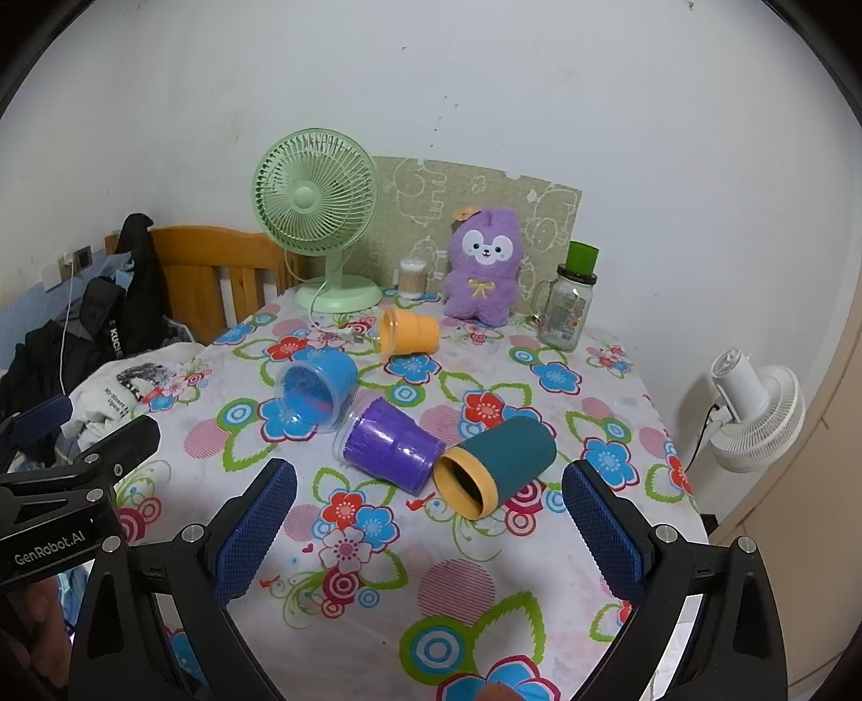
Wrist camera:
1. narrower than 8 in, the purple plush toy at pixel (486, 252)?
yes
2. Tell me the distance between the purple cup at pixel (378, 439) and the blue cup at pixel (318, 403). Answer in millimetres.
About 135 mm, straight-line.
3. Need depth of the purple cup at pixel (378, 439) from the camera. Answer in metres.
I'd say 0.265 m.
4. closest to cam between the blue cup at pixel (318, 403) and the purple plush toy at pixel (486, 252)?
The blue cup, it seems.
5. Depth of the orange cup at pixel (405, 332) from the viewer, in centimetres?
Depth: 43.8 cm.
